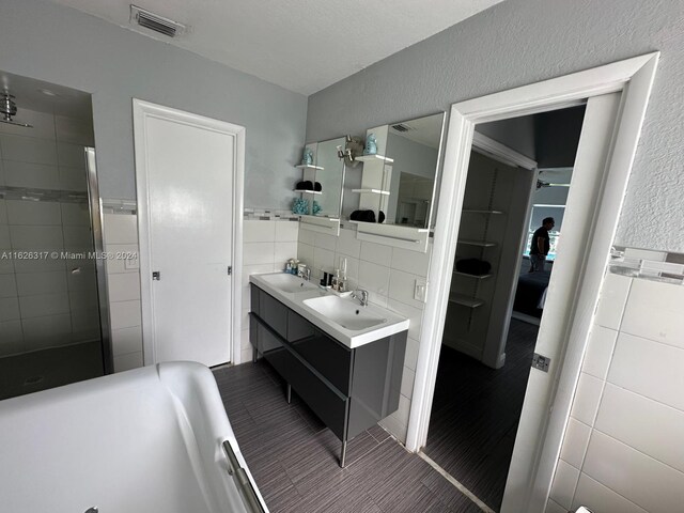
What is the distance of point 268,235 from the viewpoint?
8.51 ft

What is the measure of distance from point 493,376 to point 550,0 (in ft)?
9.07

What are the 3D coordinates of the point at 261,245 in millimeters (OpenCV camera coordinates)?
(-736, -102, 2564)

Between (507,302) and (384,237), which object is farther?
(507,302)

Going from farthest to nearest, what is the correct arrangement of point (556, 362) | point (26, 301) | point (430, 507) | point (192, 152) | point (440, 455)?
point (26, 301) → point (192, 152) → point (440, 455) → point (430, 507) → point (556, 362)

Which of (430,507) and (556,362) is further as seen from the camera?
(430,507)

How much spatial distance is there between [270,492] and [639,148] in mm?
2222

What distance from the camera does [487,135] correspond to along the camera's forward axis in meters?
2.02

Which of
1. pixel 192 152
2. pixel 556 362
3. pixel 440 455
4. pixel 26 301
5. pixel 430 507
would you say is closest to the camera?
pixel 556 362

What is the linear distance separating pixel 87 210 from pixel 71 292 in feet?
2.66

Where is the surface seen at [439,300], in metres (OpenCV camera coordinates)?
(0.57, 0.26, 1.64)

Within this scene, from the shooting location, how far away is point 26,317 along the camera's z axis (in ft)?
8.31

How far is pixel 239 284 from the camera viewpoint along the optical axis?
2.50 metres

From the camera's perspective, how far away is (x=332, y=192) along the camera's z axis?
236 centimetres

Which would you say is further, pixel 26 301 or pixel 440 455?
pixel 26 301

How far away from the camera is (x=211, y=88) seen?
2.10 metres

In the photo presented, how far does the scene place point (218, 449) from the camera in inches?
42.3

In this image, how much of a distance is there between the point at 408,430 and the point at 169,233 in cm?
219

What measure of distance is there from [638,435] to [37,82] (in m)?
3.32

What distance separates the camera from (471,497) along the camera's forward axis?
154 cm

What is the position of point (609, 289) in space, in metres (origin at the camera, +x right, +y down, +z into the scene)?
(1.00, 0.12, 1.05)

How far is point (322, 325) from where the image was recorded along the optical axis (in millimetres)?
1688

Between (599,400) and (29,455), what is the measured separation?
85.4 inches
